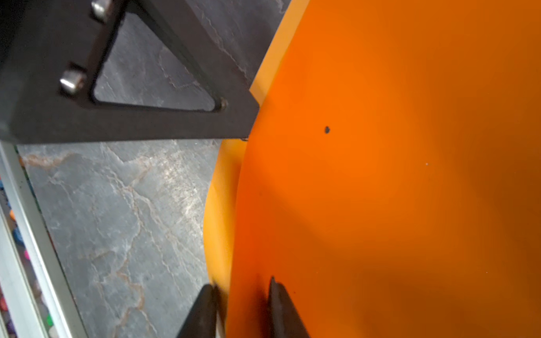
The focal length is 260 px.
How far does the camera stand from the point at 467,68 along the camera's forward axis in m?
0.135

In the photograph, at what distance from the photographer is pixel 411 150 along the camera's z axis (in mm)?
135

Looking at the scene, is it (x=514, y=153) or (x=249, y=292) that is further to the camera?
(x=514, y=153)

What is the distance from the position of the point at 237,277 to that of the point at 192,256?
0.070 metres

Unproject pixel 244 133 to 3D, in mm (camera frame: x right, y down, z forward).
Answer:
(-11, -14, 109)

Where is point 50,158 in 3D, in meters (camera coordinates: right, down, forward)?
(-0.152, -0.007, 0.166)

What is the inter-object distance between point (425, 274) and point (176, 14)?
0.146 meters

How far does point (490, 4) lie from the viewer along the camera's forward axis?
0.443 feet

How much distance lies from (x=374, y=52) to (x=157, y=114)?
4.32 inches

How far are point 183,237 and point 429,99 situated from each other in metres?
0.146

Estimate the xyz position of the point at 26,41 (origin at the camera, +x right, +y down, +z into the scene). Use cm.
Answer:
(-5.9, -2.9, 5.6)

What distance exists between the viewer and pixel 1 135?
5.8 cm

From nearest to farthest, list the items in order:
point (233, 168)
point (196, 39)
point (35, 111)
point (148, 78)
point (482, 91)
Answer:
point (35, 111), point (196, 39), point (233, 168), point (482, 91), point (148, 78)

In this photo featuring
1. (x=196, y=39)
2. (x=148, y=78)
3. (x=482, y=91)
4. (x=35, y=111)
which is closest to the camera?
(x=35, y=111)

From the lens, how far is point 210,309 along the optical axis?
0.265 feet

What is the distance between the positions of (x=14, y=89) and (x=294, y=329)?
91 millimetres

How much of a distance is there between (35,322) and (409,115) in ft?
0.836

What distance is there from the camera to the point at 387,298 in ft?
0.441

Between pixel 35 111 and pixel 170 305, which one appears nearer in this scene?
pixel 35 111

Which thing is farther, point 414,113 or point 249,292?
point 414,113

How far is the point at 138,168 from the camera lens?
0.520 ft

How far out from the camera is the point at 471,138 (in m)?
0.135

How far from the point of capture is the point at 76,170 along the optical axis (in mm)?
163
